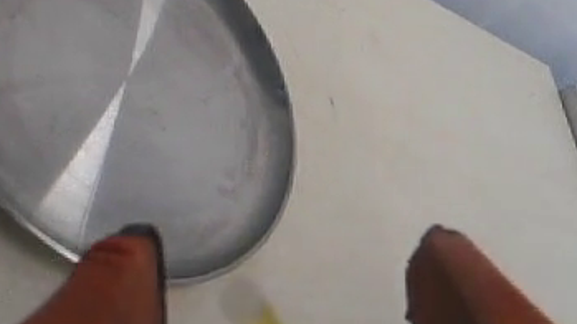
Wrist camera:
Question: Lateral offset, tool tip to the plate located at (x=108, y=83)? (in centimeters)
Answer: left by 10.6

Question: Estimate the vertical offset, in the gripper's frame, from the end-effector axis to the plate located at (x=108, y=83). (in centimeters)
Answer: down by 10.3

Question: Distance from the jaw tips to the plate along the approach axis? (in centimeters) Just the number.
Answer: 34.0

